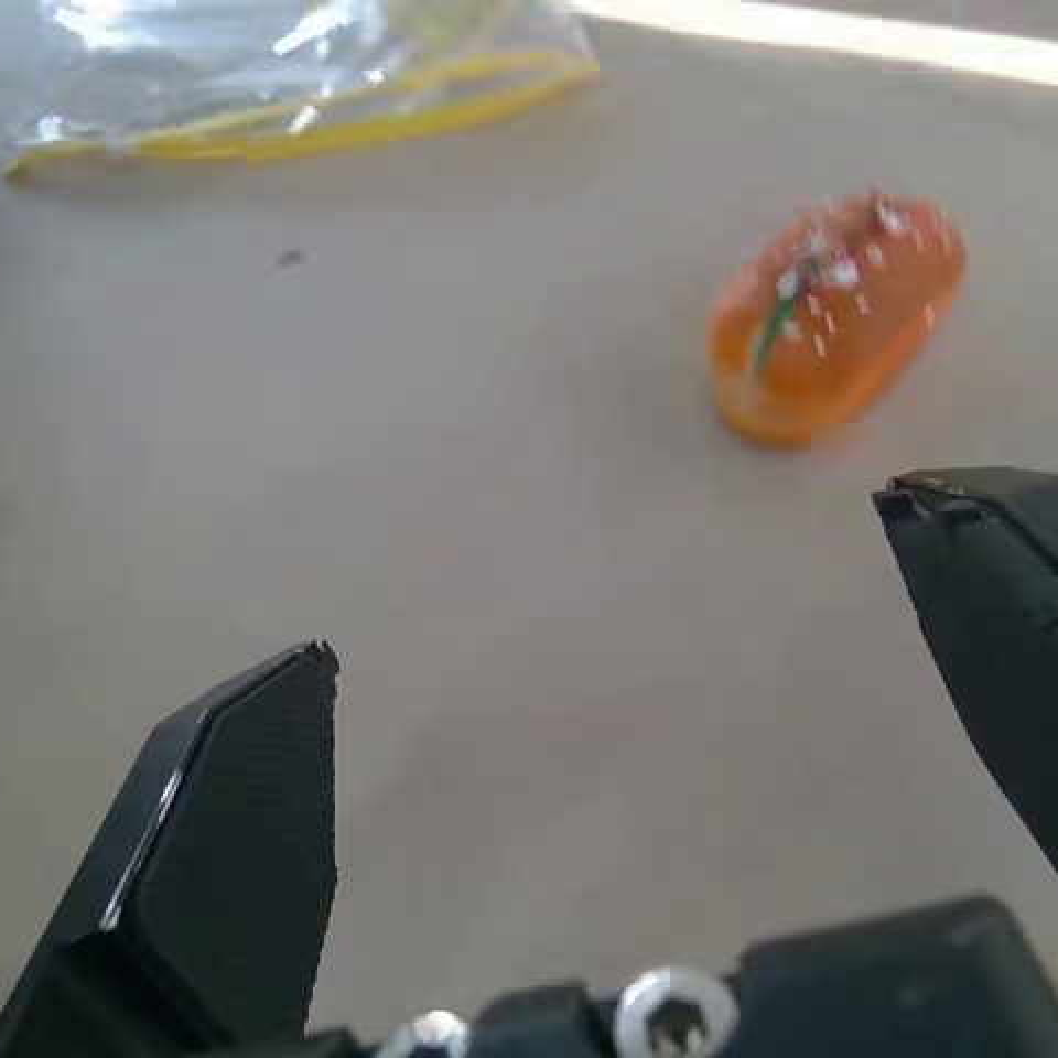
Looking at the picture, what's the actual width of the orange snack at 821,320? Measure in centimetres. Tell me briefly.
The orange snack at 821,320 measures 4.4 cm across.
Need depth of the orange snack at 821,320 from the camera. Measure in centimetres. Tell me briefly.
The z-distance from the camera to the orange snack at 821,320 is 20.3 cm.
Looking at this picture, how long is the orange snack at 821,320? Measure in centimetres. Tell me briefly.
Tip to tip, the orange snack at 821,320 measures about 7.9 cm.
